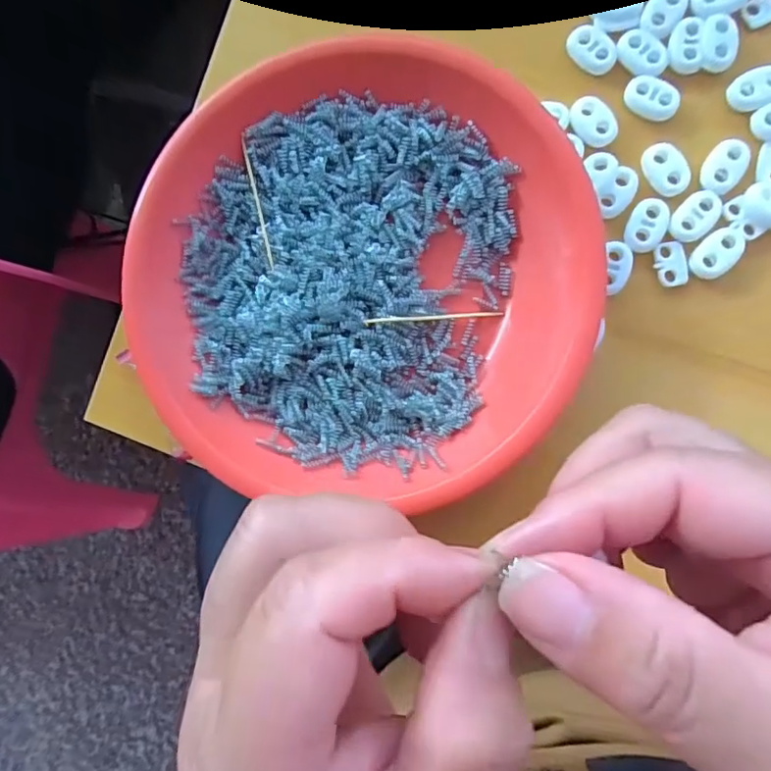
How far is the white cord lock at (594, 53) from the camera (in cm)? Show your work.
Endpoints: (565, 48), (616, 48)
Physical span ≈ 2.2 cm
Span in pixels = 616 - 565 = 51 px
Focal length ≈ 560 px
Distance = focal length * physical span / span in pixels = 560 * 2.2 / 51 = 24.2 cm
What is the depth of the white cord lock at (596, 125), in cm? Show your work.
Endpoints: (594, 96), (594, 148)
Physical span ≈ 2.2 cm
Span in pixels = 148 - 96 = 52 px
Distance = focal length * physical span / span in pixels = 560 * 2.2 / 52 = 23.7 cm
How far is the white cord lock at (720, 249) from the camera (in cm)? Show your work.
Endpoints: (693, 274), (743, 231)
Physical span ≈ 2.7 cm
Span in pixels = sqrt((743 - 693)^2 + (274 - 231)^2) = 66 px
Distance = focal length * physical span / span in pixels = 560 * 2.7 / 66 = 22.9 cm
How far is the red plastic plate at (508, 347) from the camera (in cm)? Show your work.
Endpoints: (122, 274), (607, 274)
Physical span ≈ 20.5 cm
Span in pixels = 607 - 122 = 485 px
Distance = focal length * physical span / span in pixels = 560 * 20.5 / 485 = 23.7 cm
